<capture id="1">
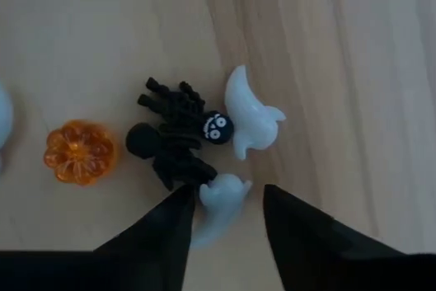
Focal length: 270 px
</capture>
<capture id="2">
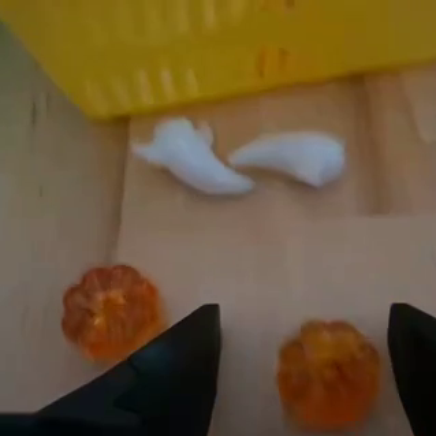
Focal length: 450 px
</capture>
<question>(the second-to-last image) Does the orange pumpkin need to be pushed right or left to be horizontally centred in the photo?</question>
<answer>right</answer>
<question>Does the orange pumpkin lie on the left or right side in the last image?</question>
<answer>right</answer>
